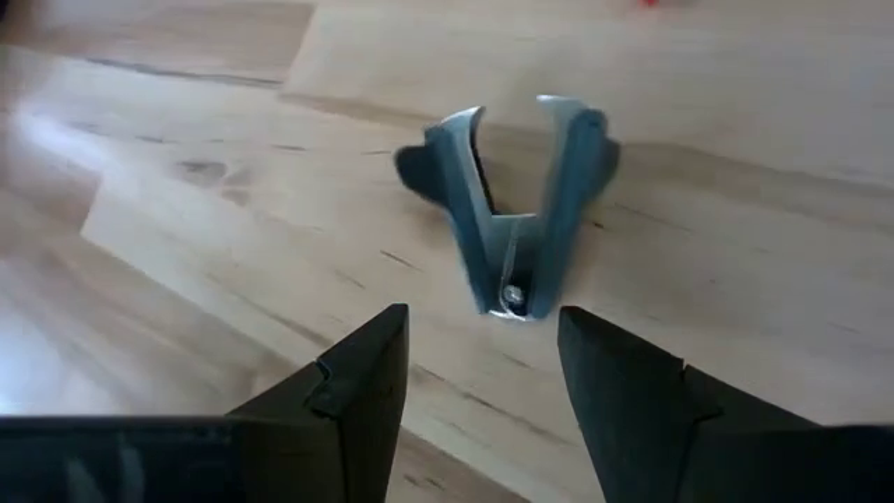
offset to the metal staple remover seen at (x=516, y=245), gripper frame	Right by 0.3 in, then up by 0.7 in, then forward by 0.6 in.
